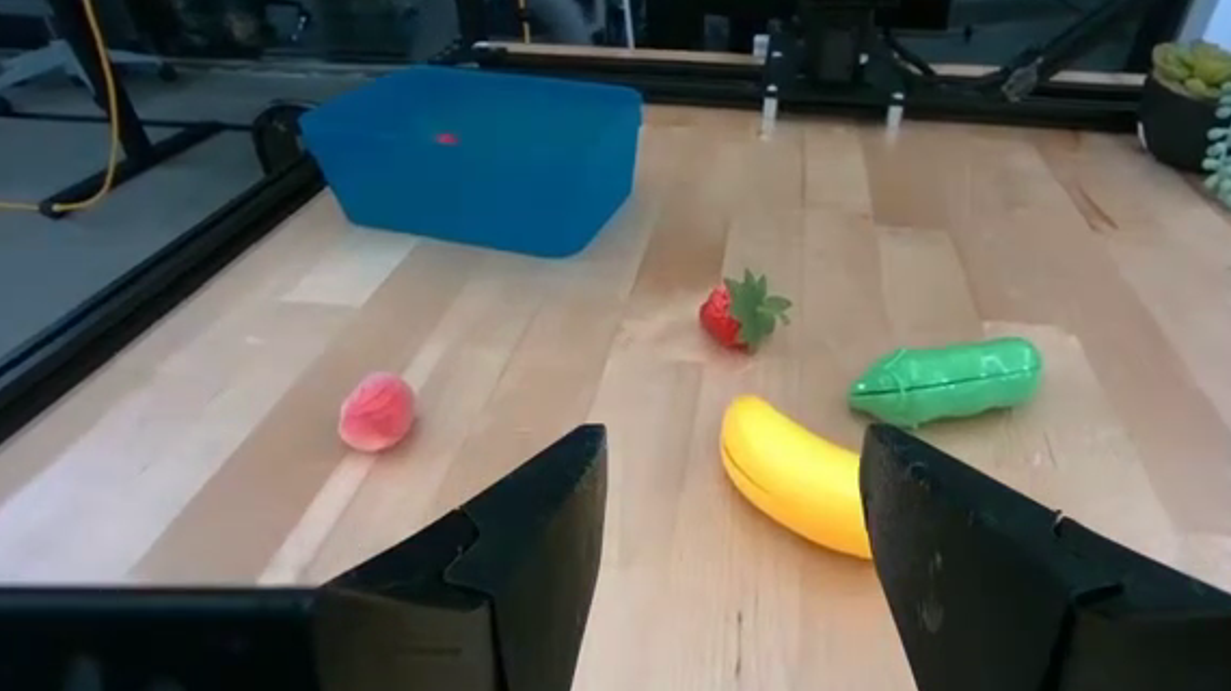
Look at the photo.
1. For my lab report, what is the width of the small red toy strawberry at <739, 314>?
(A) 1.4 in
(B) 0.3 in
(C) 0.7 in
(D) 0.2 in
A
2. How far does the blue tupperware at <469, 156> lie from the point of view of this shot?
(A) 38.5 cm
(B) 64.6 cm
A
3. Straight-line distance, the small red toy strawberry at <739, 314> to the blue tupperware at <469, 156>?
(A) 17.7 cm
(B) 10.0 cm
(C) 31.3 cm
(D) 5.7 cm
A
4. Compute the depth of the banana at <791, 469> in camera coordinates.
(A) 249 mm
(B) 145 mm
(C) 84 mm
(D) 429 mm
A
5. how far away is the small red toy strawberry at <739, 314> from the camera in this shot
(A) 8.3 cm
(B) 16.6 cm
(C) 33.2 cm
C
